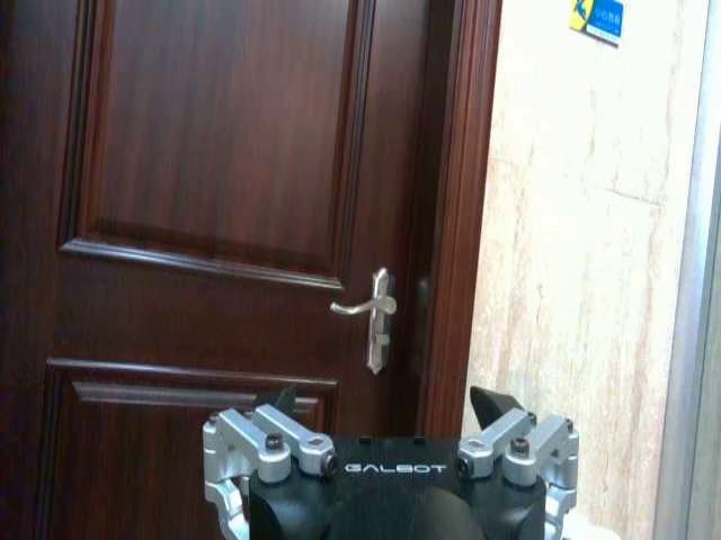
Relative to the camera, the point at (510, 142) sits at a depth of 654 millimeters.
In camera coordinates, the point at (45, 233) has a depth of 549 millimeters.
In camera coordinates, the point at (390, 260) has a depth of 695 millimeters.
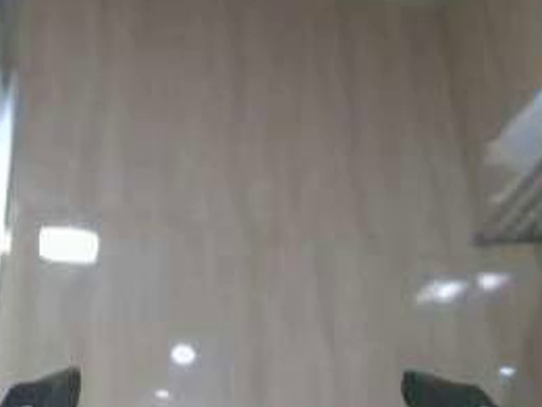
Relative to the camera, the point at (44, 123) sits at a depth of 1389 millimeters.
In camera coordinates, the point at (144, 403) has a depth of 1245 millimeters.
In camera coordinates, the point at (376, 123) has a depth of 1682 millimeters.
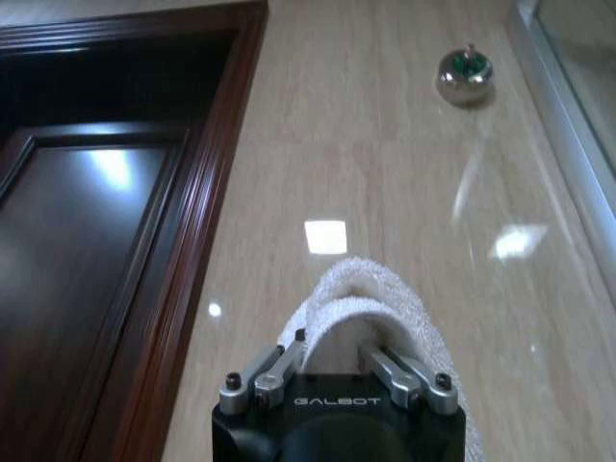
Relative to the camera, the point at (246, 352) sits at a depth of 327 millimeters.
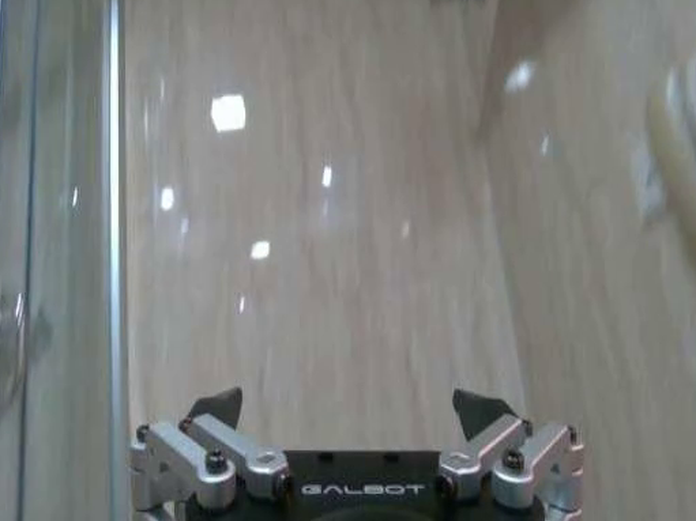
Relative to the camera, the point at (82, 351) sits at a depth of 1118 millimeters.
